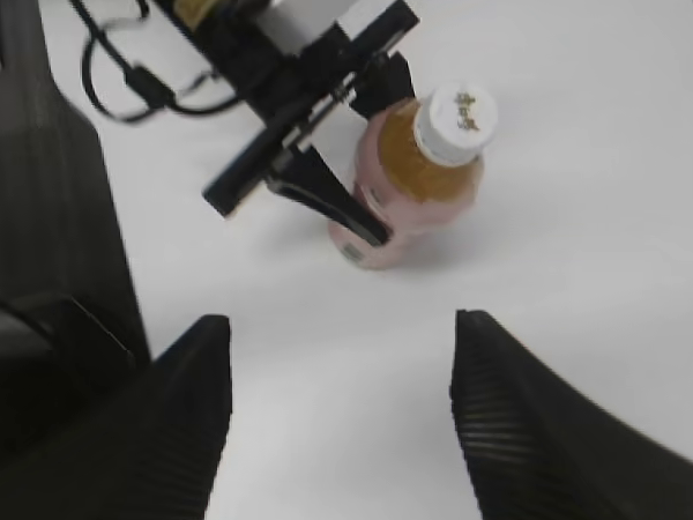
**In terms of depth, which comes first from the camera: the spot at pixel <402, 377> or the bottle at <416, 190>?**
the bottle at <416, 190>

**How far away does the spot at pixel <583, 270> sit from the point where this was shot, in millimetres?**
~455mm

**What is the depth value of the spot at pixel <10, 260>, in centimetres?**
~116.2cm

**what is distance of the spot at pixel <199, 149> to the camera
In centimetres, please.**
~44.1cm

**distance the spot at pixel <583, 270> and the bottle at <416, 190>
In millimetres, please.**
~254mm

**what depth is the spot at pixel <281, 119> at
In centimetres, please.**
~29.4cm

